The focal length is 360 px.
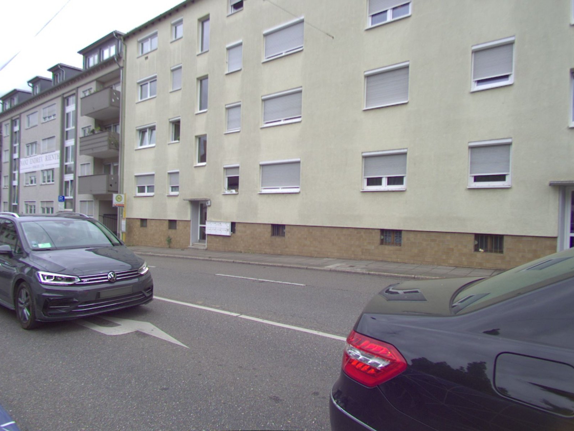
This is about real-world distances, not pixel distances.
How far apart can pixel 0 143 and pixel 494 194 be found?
1839 inches

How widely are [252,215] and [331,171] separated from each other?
4339 millimetres

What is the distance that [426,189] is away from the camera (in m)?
12.1

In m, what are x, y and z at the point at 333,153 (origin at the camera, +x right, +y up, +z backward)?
(1.79, 2.34, -14.04)

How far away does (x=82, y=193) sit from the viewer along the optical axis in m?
24.3

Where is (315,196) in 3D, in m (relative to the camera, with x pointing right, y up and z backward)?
(1.15, 0.73, -14.46)

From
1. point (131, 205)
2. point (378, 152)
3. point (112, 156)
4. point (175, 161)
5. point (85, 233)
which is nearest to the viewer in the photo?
point (85, 233)

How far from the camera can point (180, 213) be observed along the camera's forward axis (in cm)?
1938

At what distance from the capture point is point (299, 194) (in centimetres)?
1491

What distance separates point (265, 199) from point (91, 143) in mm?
15263

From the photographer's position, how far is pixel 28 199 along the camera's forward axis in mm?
32899

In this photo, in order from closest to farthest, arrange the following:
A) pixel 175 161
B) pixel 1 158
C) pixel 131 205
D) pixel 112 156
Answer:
pixel 175 161 < pixel 131 205 < pixel 112 156 < pixel 1 158

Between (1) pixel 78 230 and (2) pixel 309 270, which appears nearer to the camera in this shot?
(1) pixel 78 230

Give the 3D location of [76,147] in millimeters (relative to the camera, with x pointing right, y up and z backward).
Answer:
(-16512, 5167, -27044)

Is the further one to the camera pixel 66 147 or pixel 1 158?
pixel 1 158

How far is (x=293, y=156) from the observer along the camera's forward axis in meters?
15.1

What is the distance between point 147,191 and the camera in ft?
71.0

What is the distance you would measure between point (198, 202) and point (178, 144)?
11.2ft

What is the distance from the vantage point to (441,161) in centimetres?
1185

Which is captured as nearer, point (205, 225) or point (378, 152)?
point (378, 152)

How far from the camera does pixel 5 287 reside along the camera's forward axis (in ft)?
16.8

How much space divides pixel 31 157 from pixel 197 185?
25.1m

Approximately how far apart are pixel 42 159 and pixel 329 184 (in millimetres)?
29472
